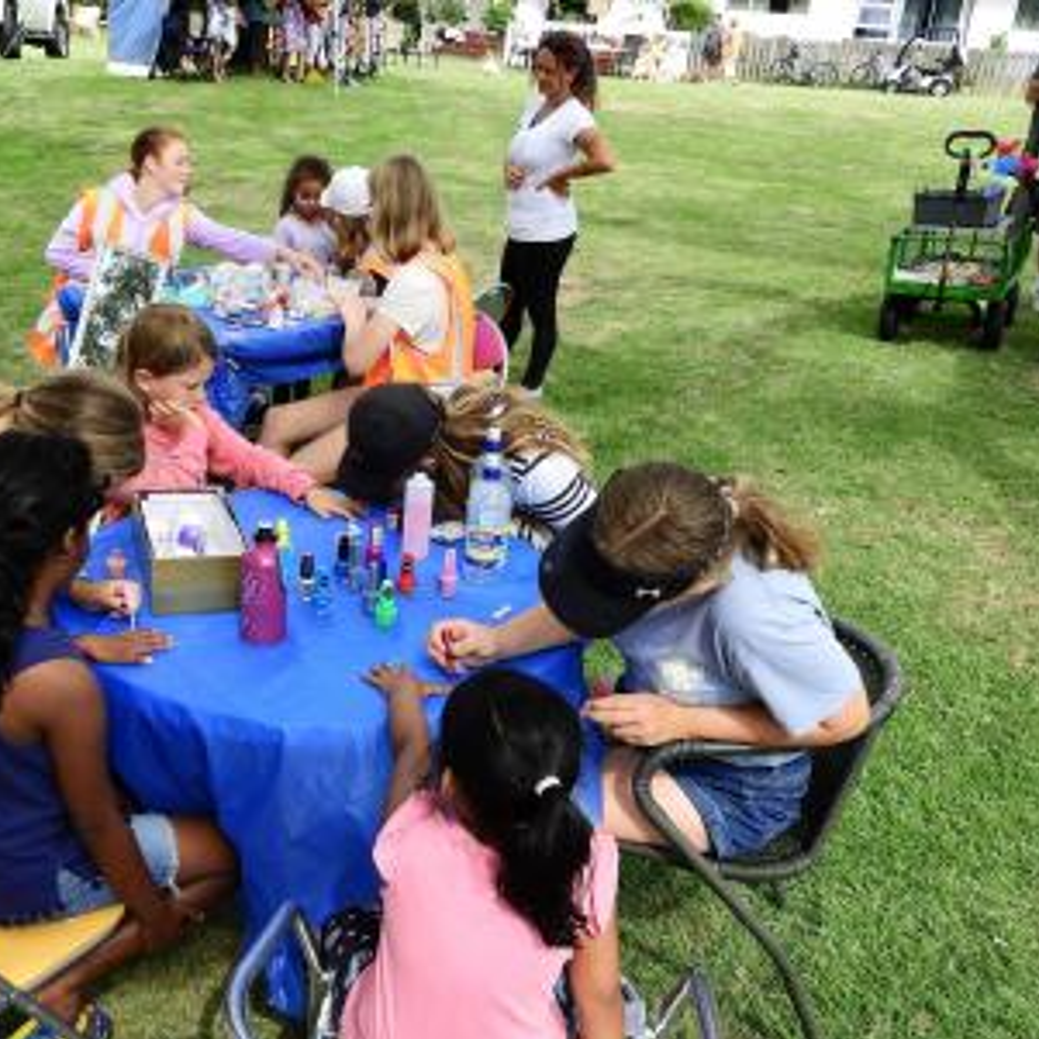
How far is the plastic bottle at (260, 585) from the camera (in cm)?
250.6
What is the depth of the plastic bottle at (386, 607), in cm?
263.3
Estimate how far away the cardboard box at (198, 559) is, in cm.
262.8
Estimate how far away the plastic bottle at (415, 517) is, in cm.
291.2
